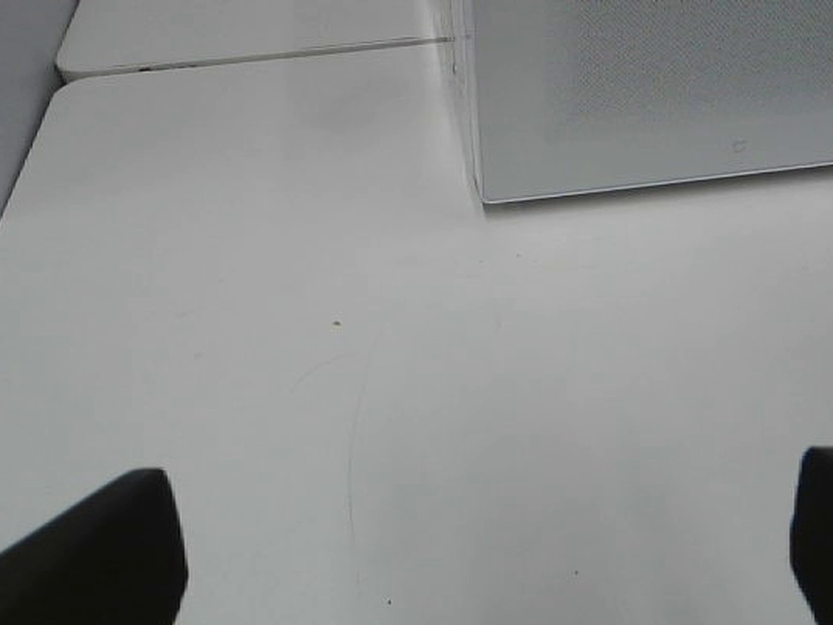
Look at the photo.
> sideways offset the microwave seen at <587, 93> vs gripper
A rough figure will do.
6 cm to the right
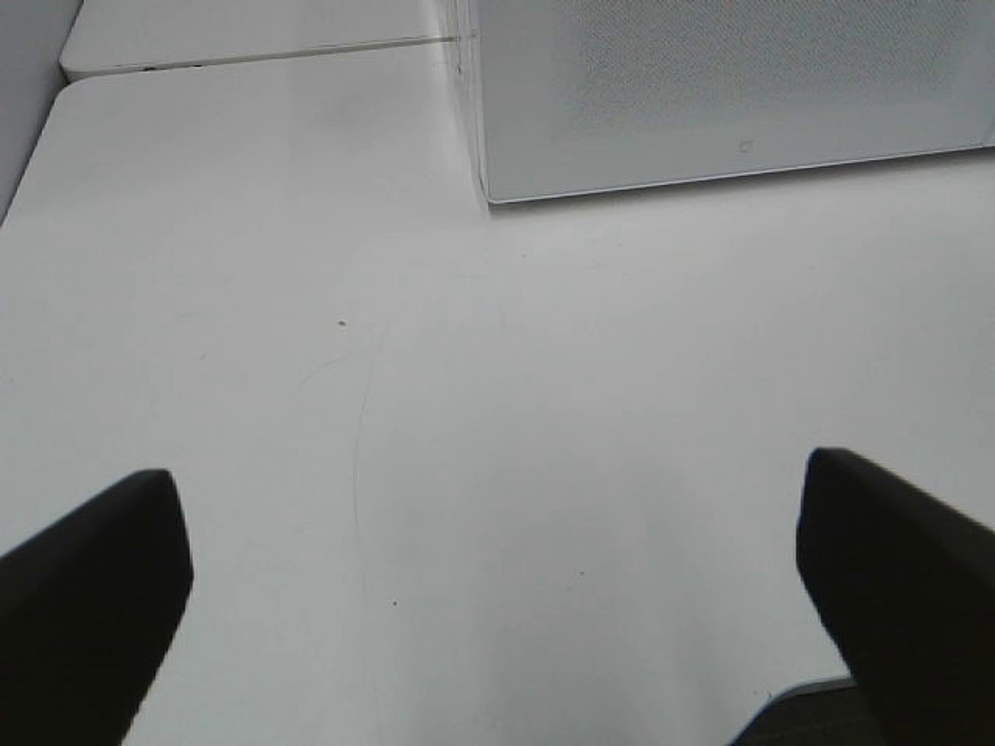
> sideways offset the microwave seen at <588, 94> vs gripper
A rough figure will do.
6 cm to the right
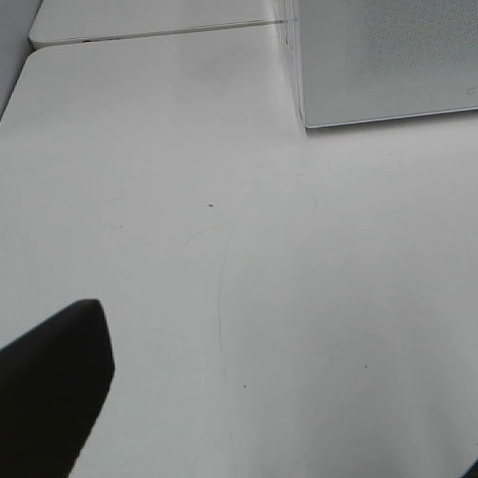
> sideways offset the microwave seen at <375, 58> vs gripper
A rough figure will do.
6 cm to the right
